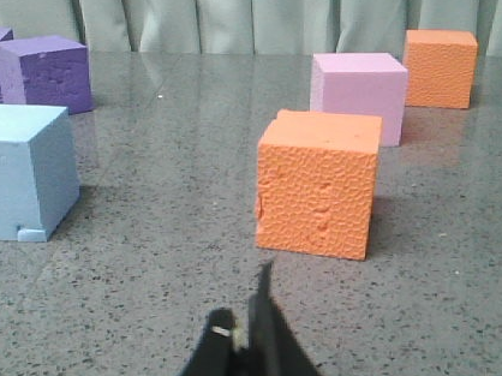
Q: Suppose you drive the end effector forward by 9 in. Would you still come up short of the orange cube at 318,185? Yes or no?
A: No
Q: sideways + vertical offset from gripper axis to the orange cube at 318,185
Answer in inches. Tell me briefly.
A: You'd move 1.5 in to the right and 1.2 in down.
